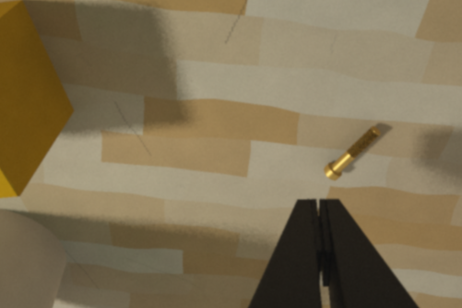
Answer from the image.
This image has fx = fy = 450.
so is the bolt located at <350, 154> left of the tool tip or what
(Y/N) N.
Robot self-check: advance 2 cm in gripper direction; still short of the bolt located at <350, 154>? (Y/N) Y.
